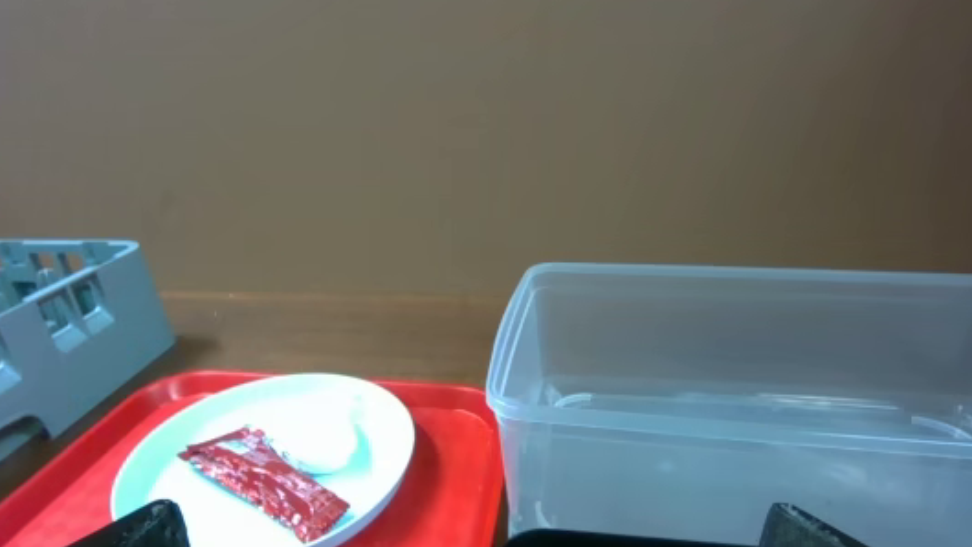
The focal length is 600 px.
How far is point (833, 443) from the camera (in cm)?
23.8
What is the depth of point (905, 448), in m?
0.232
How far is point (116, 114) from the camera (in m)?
0.618
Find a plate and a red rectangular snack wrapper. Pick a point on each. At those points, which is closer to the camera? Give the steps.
Plate: pixel (235, 536), depth ≈ 33.6 cm
Red rectangular snack wrapper: pixel (235, 459), depth ≈ 38.0 cm
Depths: 33.6 < 38.0
Closer to the camera: plate
